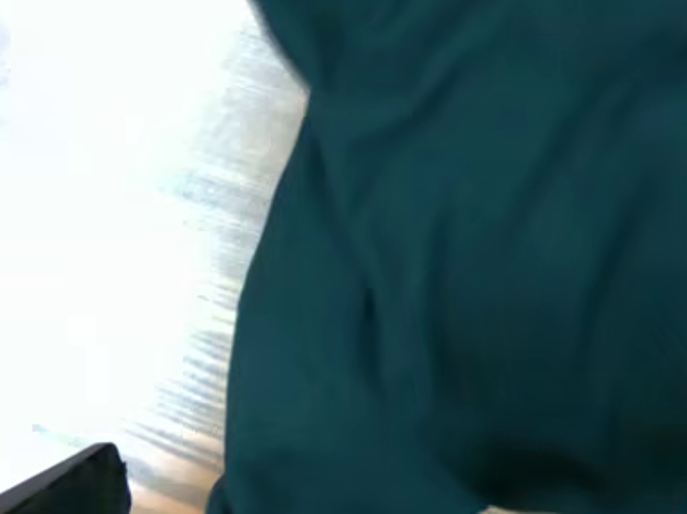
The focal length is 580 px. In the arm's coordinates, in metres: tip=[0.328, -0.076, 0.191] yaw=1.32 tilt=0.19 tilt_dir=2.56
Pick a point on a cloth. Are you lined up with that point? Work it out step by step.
Cloth: at (621, 258)
Going straight down, the gripper lands at: (388, 225)
Offset right in the image ≈ 0.120 m
Offset up in the image ≈ -0.019 m
Image right, in the arm's axes = (cos(yaw), sin(yaw)) = (cos(1.32), sin(1.32)) = (0.248, 0.969)
Image up, in the arm's axes = (-sin(yaw), cos(yaw)) = (-0.969, 0.248)
Move = offset right × image right + offset up × image up = 0.120 × (0.248, 0.969) + (-0.019) × (-0.969, 0.248) = (0.048, 0.112) m
Target = tip + move = (0.328, -0.076) + (0.048, 0.112) = (0.376, 0.036) m
Distance to move = √(0.048² + 0.112²) = 0.122 m
Lined up (within 0.02 m)? 0.122 ≥ 0.02, so no
